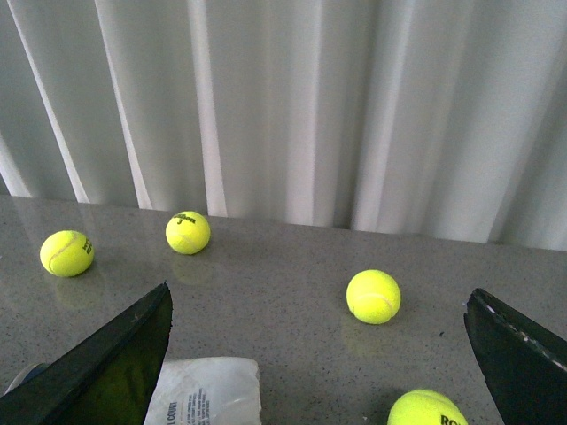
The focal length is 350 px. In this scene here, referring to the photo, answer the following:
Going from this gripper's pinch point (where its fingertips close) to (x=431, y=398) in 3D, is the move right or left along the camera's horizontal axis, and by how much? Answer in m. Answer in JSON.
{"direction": "right", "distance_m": 0.121}

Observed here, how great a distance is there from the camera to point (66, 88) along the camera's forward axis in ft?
1.930

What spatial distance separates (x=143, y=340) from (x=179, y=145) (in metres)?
0.620

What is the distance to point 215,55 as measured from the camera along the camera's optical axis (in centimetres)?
51.8

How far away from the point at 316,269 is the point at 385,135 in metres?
0.239

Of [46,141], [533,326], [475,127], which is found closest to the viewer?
[533,326]

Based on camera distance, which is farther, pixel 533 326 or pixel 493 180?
pixel 493 180

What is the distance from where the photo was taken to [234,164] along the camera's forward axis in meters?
0.628

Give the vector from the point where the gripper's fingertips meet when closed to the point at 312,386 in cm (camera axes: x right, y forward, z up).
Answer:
(2.3, 28.1, -16.2)

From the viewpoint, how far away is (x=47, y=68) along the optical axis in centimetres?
56.0

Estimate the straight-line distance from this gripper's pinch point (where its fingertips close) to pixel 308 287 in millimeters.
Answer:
430

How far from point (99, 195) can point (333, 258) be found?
49.0cm

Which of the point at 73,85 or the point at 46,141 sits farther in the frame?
the point at 46,141

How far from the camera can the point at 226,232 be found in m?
0.645

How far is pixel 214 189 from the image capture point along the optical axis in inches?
25.86

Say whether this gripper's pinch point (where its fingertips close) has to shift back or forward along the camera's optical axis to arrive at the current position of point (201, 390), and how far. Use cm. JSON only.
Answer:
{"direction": "forward", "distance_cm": 19.6}

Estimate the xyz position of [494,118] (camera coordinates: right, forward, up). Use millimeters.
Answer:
(324, 537, 152)

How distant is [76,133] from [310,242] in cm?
46.6

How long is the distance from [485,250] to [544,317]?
161 millimetres

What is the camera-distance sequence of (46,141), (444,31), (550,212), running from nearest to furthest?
(444,31), (550,212), (46,141)

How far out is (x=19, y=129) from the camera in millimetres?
656

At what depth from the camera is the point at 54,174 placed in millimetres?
715

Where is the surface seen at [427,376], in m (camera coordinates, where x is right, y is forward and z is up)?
(0.162, 0.395, -0.181)

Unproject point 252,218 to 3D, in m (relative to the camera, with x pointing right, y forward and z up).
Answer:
(-0.062, 0.713, -0.003)

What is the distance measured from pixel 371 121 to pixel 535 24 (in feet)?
0.793

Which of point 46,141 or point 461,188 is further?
point 46,141

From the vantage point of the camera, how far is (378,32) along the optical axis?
1.678 ft
